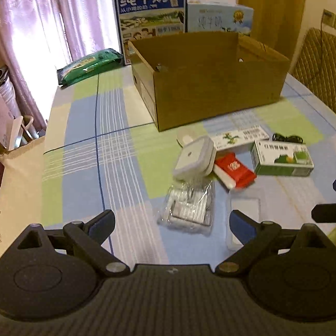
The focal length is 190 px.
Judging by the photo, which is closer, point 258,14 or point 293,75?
point 258,14

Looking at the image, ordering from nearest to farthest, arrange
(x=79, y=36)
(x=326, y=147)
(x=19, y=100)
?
(x=326, y=147) < (x=79, y=36) < (x=19, y=100)

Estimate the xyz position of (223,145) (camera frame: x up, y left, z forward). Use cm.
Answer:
(3.8, -9.4, 31.4)

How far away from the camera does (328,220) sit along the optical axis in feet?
0.429

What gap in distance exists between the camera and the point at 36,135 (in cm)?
134.6

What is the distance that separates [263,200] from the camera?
0.276 meters

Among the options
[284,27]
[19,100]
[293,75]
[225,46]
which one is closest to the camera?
[225,46]

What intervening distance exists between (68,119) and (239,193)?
408 millimetres

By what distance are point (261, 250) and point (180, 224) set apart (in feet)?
0.652

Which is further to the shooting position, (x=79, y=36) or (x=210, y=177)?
(x=79, y=36)

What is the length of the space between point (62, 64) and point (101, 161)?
4.400 ft

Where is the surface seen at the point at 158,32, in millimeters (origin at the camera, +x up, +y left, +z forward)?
(433, 34, 506)

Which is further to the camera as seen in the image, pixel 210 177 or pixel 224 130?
pixel 224 130

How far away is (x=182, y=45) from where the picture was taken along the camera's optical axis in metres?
0.439

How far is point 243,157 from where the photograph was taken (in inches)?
13.00

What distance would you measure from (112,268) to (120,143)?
322 millimetres

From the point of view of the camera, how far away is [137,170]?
0.323 m

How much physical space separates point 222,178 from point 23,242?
263mm

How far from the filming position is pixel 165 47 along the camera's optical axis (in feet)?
1.405

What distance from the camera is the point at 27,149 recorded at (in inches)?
29.04

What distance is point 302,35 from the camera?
2.365 ft

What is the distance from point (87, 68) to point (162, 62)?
246 mm

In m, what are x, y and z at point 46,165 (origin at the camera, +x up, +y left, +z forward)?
(0.005, 0.249, 0.336)
